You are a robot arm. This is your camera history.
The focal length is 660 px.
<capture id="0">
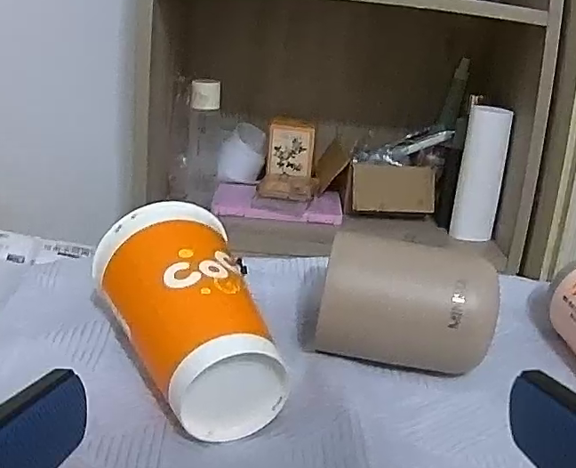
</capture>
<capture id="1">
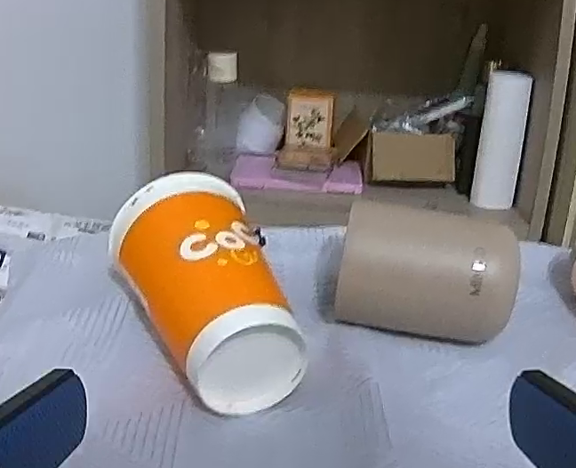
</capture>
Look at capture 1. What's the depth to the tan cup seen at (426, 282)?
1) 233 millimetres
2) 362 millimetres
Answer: 2
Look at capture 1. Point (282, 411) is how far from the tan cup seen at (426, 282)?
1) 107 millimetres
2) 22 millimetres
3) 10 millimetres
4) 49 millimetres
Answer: 1
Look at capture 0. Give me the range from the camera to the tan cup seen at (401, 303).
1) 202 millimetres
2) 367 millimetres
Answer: 2
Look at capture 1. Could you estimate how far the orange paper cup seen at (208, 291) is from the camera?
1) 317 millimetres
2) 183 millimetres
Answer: 1
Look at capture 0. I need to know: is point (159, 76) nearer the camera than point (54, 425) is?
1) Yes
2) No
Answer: 2
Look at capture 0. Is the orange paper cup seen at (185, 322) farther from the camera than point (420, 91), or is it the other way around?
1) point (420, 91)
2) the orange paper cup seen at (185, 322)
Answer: 1
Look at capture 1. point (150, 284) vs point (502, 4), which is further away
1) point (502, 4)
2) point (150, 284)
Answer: 1
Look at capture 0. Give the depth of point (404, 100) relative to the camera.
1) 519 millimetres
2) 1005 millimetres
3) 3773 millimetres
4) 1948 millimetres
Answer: 2
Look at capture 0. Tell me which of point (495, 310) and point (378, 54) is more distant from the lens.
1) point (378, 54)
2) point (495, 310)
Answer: 1
